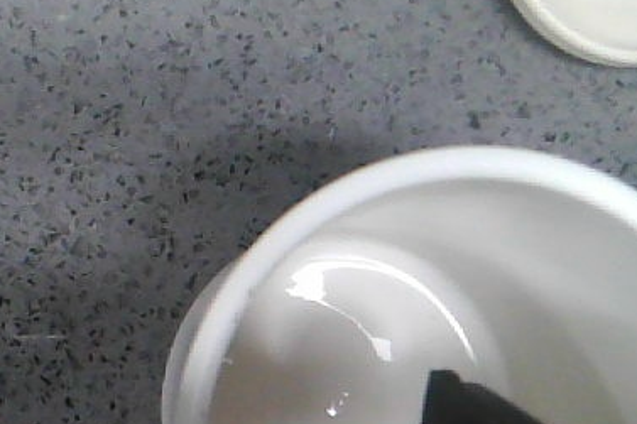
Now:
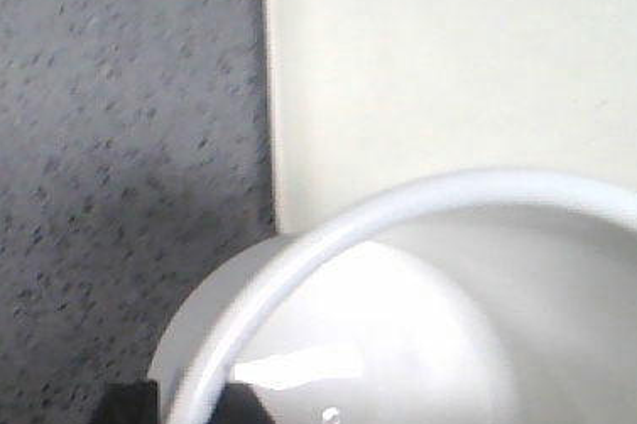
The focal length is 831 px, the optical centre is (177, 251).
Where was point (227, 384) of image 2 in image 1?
moved
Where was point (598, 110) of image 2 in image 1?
out of view
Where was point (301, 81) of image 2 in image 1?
out of view
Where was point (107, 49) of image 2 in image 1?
out of view
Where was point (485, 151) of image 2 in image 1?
out of view
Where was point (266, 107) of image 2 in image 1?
out of view
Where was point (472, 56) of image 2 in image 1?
out of view
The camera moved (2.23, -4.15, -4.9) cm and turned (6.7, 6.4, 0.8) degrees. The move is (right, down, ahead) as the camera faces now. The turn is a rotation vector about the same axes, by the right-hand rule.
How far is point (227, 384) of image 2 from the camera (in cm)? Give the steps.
In image 1: it moved, so can't triangulate
Estimated depth ≈ 10.9 cm
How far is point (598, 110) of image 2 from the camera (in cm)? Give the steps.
In image 1: out of view, so can't triangulate
Estimated depth ≈ 31.5 cm
